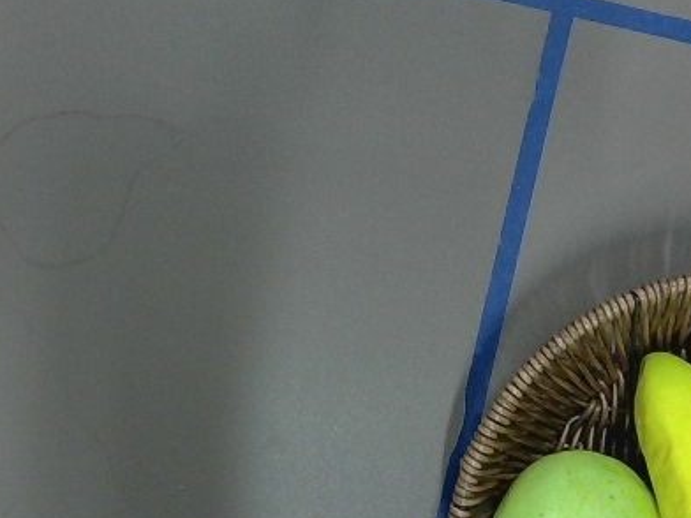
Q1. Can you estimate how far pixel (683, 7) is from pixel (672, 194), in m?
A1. 0.083

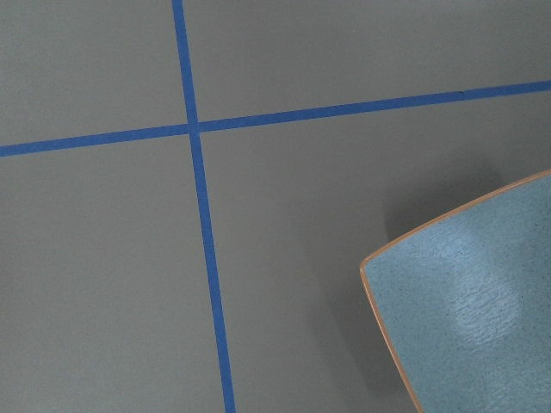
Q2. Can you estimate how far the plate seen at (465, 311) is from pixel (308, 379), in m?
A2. 0.164

